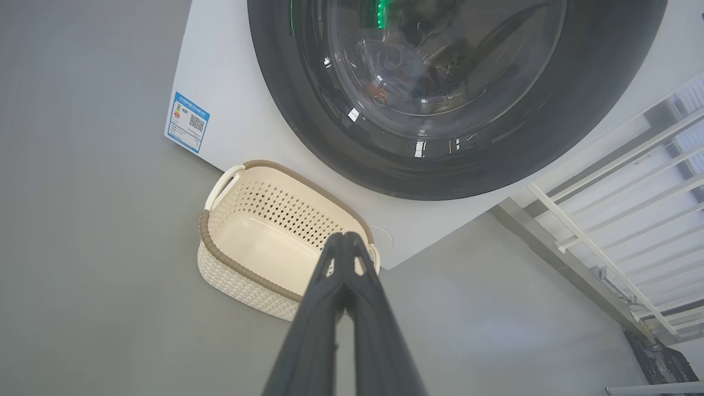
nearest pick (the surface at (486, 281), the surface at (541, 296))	The surface at (486, 281)
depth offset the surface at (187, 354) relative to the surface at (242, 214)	-17.5 cm
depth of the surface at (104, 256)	36.8 cm
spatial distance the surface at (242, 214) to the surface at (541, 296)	132.2 cm
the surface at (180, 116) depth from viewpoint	48.1 cm
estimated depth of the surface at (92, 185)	40.8 cm
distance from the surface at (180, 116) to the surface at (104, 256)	25.9 cm
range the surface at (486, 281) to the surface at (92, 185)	110.7 cm
